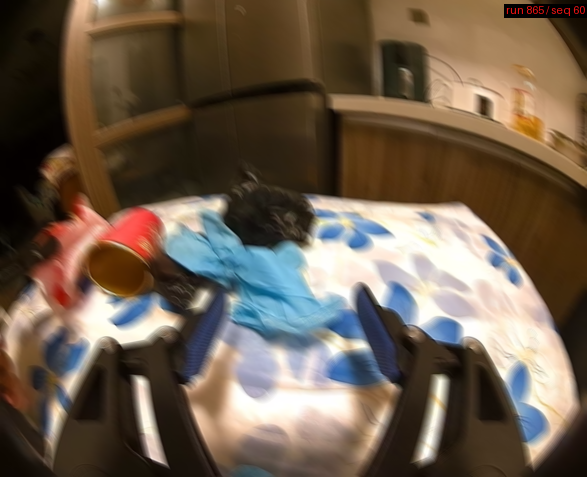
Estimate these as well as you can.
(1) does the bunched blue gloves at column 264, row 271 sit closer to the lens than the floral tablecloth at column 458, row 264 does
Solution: Yes
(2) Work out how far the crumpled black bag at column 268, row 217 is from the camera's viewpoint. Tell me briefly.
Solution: 19.1 cm from the camera.
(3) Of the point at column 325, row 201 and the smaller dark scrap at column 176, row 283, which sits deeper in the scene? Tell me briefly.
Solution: The point at column 325, row 201 lies farther out.
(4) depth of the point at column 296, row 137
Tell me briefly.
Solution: It's about 65.6 cm away.
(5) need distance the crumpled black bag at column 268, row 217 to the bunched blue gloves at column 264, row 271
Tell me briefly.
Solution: They're about 6.2 cm apart.
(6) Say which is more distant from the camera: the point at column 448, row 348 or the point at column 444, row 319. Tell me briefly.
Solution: The point at column 444, row 319 is more distant.
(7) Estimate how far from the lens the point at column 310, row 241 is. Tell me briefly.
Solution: It's 23.4 cm away.
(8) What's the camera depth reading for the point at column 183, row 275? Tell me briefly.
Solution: It's about 16.8 cm away.
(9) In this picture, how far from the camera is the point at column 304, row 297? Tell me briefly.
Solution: Its depth is about 13.6 cm.
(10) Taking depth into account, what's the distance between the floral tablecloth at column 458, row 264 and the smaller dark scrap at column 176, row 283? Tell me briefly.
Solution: The distance is about 28.2 cm.
